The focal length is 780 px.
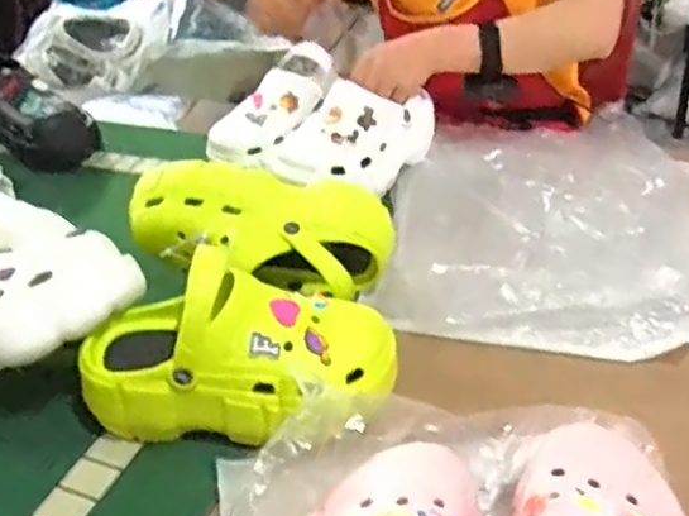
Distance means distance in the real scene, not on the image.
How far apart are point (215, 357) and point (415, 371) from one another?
0.656 feet

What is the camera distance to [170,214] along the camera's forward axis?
2.363ft

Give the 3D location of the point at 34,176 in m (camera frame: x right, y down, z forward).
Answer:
(-0.400, -0.105, 1.011)

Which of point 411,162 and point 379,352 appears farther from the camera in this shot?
point 411,162

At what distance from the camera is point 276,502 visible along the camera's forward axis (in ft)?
1.810

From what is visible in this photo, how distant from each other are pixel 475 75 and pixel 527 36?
0.074m

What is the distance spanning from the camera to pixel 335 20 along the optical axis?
123.6cm

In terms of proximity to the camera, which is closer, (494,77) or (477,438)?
(477,438)

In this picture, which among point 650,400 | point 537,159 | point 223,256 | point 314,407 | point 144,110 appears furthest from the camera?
point 144,110

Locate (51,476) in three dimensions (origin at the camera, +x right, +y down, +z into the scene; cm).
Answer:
(-22.6, 16.8, 59.9)

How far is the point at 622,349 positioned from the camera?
67.6 cm

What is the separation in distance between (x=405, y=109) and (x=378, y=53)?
70mm

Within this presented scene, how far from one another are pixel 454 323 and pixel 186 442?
0.253m

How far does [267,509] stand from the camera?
0.545 metres

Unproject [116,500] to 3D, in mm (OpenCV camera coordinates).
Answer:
(-172, 183, 585)

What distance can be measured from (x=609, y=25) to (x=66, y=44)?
2.766 ft

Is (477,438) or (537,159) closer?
(477,438)

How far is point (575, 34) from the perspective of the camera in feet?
2.958

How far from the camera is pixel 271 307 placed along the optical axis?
24.00 inches

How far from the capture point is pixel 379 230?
75.2 cm

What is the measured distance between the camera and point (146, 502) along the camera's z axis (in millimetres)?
582

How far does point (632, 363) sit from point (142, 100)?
88.0 cm

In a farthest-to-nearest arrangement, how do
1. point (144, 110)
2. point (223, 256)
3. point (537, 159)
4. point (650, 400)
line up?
point (144, 110), point (537, 159), point (650, 400), point (223, 256)
